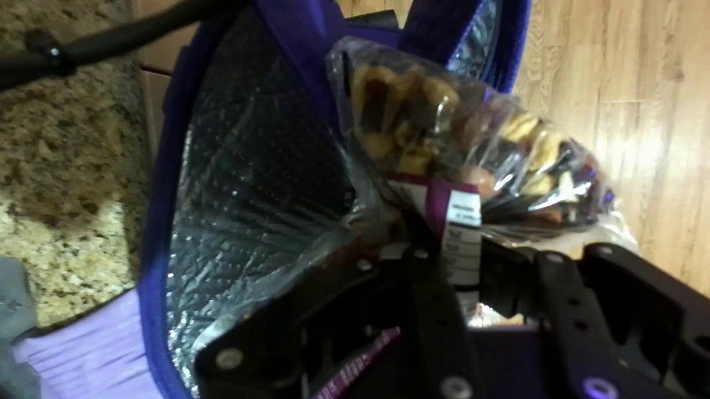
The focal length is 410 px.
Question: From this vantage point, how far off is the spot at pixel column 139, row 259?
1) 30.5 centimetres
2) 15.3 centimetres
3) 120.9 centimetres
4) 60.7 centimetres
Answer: 1

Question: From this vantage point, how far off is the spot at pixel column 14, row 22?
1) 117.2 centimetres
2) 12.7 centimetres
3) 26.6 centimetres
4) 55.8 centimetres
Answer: 3

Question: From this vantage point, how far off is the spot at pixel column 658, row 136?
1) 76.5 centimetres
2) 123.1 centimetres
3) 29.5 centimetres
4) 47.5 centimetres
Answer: 2

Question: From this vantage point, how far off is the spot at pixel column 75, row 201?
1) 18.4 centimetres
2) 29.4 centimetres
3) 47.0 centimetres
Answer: 2

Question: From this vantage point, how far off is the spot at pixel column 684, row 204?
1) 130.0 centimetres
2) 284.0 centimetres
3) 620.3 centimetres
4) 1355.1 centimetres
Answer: 1

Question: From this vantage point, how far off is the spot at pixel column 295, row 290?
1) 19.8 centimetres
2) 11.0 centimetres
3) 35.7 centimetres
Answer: 2

